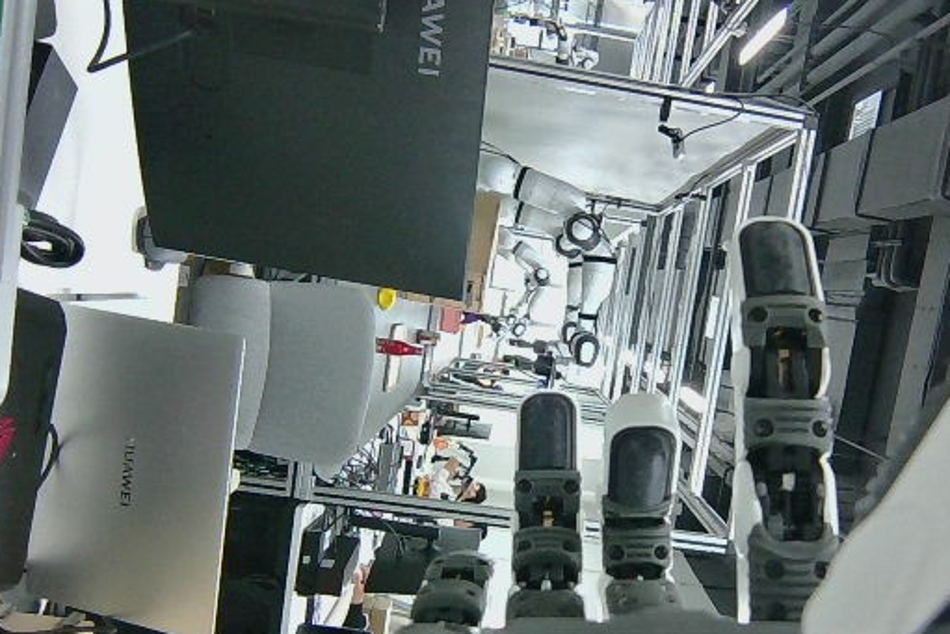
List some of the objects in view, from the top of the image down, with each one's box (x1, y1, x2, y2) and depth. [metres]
- black cable: [20, 210, 86, 270]; 0.709 m
- gray chair: [188, 275, 383, 465]; 2.109 m

